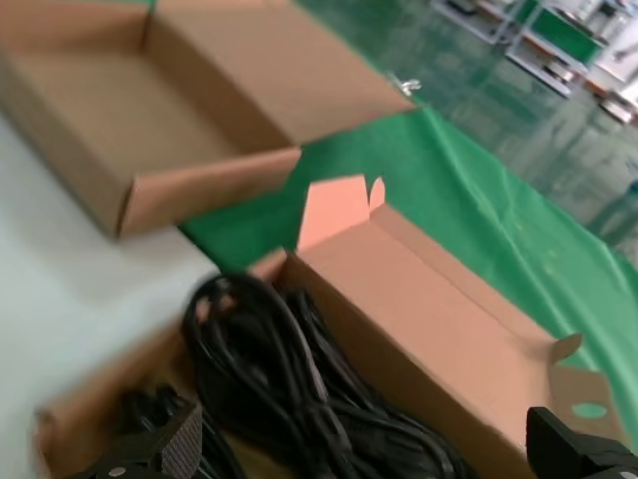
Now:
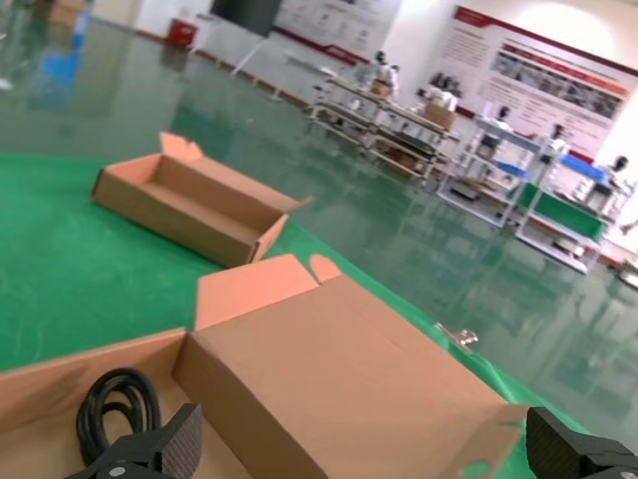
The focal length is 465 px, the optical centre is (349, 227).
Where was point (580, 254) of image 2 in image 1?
[568, 80]
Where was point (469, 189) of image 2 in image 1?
[466, 1]
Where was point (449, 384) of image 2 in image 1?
[376, 88]
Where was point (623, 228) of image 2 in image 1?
[617, 54]
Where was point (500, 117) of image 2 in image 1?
out of view
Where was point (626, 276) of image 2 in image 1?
[608, 104]
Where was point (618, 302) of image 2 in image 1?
[594, 129]
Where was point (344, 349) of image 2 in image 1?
[288, 50]
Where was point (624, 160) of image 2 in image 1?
out of view
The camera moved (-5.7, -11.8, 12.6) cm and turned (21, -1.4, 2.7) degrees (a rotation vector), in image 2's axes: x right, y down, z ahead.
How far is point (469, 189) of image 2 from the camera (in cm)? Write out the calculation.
In image 1: (466, 1)
Lens distortion: small
Without the rotation = (466, 1) rotated by (-21, 1.4, -2.7) degrees = (460, 181)
Disparity in x = 460 - 469 = -9 px, too small to triangulate
Depth by eye ≈ 542.1 cm
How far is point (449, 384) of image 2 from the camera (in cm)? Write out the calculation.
In image 1: (376, 88)
Lens distortion: small
Without the rotation = (376, 88) rotated by (-21, 1.4, -2.7) degrees = (384, 261)
Disparity in y = 261 - 384 = -123 px
Pixels from centre = 261 - 227 = 34 px
Depth = (focal length · move down - pixels from centre · move ahead) / disparity = (465 · (-11.8) - 34 · 12.6) / (-123) = (-5487 - 428.4) / (-123) = -5915.4 / (-123) = 48.1 cm
